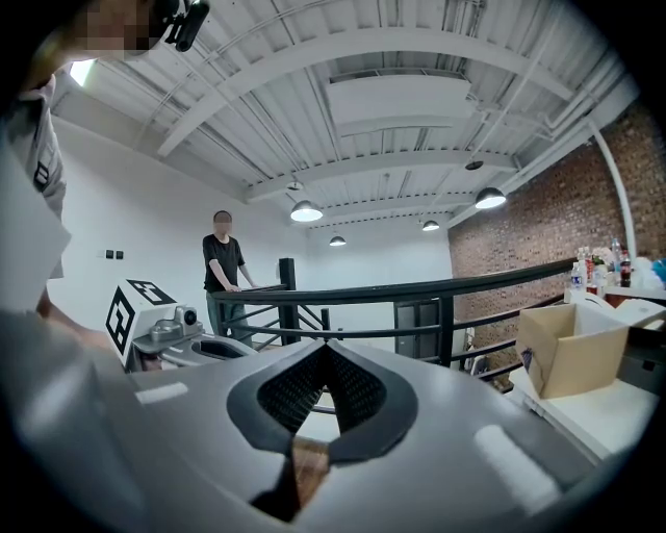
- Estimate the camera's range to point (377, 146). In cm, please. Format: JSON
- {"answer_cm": 217.7}
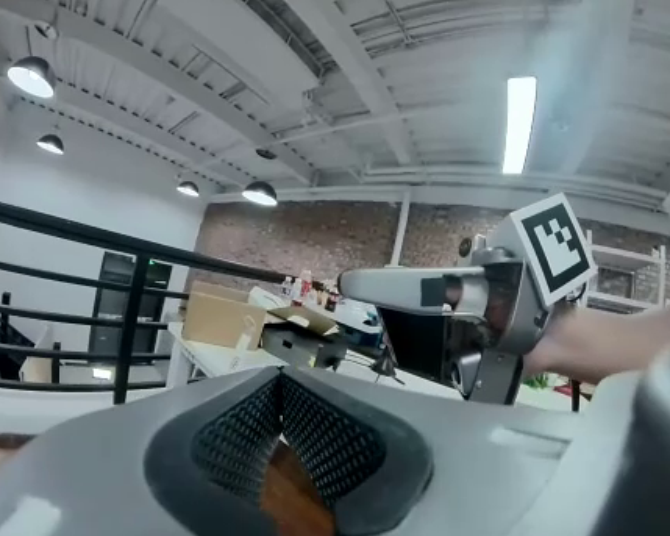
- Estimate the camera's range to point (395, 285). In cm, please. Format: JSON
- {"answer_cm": 17.2}
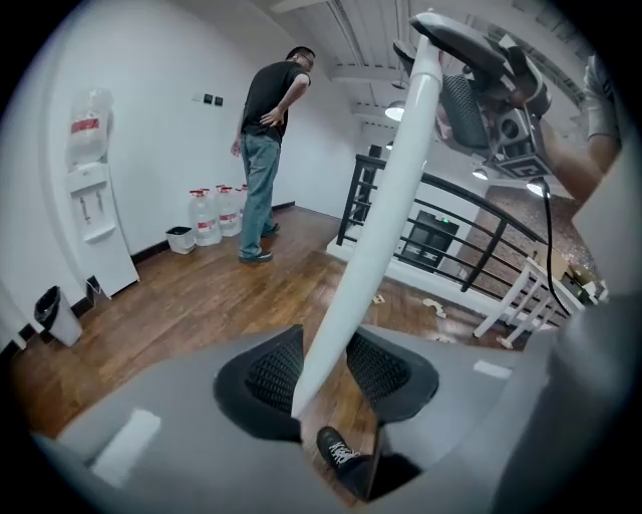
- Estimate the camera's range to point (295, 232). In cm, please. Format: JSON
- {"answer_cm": 188.6}
